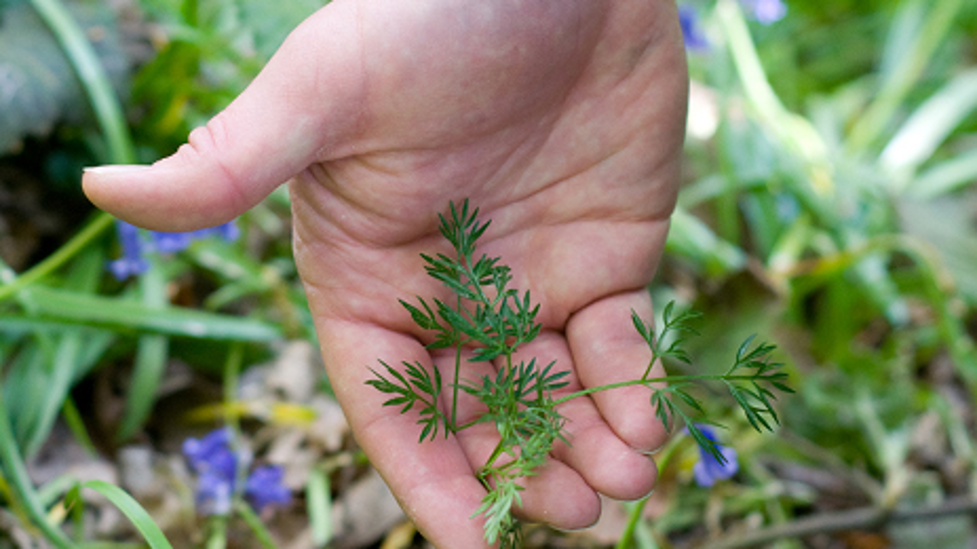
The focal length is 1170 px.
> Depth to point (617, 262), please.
36.1 centimetres
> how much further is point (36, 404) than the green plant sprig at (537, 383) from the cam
13.2 centimetres
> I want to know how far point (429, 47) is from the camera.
31.5 centimetres
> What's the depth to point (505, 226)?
35.8 centimetres
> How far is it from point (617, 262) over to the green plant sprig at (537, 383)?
6.8 centimetres
